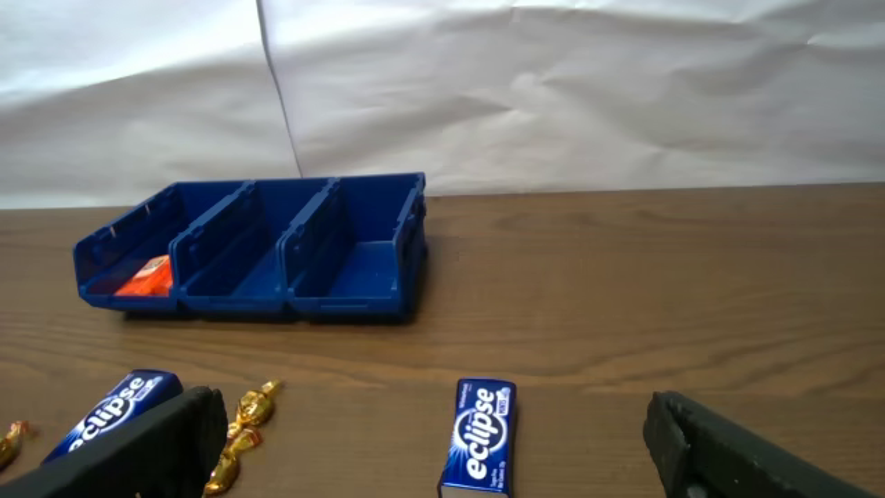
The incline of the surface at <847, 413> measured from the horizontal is 0°.
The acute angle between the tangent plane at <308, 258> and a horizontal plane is 84°.
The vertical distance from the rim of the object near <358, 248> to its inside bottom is 7.8 centimetres.
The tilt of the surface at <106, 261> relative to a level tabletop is 88°.
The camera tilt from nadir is 60°.
